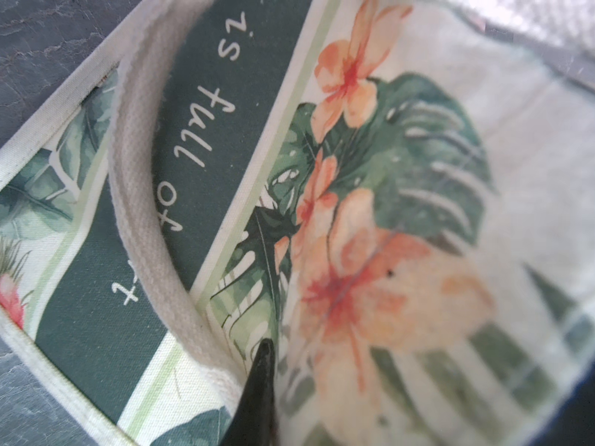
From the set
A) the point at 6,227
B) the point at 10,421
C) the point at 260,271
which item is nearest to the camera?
the point at 260,271

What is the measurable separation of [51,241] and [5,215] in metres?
0.045

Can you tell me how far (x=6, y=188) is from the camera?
0.551 feet

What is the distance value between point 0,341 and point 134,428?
6.21 inches

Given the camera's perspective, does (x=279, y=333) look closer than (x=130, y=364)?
Yes

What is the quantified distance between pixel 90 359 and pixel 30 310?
2.27 inches

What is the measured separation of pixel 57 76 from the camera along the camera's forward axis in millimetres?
188

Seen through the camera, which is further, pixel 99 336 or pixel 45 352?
pixel 45 352

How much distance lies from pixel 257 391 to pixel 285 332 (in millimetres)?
16

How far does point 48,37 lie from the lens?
182 mm

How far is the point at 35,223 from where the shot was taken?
160 millimetres

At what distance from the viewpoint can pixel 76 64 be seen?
0.631ft

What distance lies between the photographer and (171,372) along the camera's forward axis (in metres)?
0.142

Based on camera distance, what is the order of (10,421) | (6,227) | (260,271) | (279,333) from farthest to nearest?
(10,421) → (6,227) → (260,271) → (279,333)

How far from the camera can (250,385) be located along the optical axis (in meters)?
0.075

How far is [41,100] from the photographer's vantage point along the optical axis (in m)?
0.185

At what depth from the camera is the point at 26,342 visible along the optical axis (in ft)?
0.557

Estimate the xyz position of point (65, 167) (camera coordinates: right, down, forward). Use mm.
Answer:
(-172, -38, 174)

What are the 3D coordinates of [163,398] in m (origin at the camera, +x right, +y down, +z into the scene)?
(-0.078, 0.095, 0.143)

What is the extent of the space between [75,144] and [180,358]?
0.166 m

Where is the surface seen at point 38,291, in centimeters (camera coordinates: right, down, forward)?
(-17.1, 4.3, 15.6)

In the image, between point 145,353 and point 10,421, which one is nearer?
point 145,353

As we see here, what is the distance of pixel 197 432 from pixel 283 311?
0.114m
